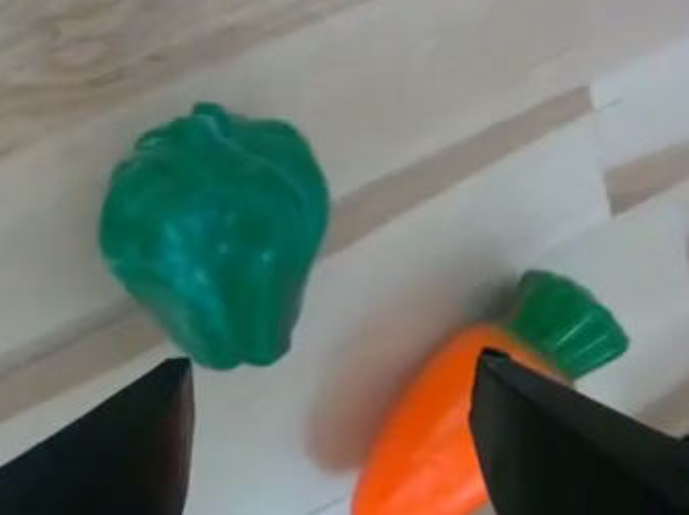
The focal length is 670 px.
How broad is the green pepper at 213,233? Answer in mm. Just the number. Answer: 45
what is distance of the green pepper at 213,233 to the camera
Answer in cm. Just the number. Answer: 12.7
